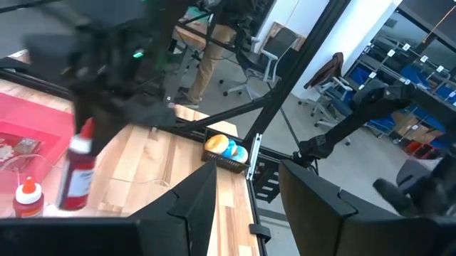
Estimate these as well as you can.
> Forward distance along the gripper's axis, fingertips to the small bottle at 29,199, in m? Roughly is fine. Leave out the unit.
0.17
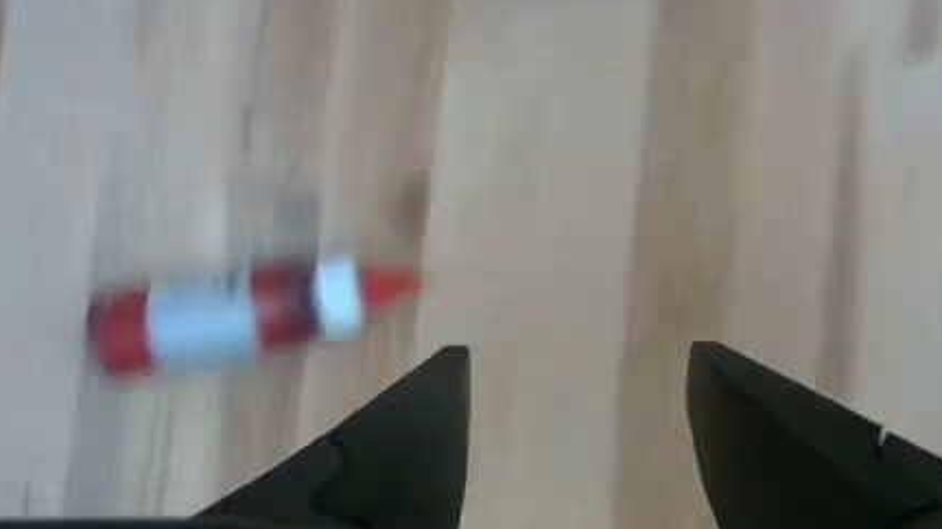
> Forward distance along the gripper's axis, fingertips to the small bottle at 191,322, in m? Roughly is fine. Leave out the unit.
0.13
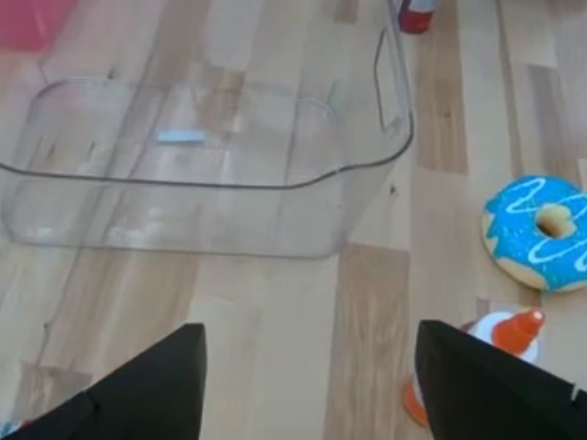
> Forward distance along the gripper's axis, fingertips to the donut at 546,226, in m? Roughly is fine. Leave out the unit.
0.25
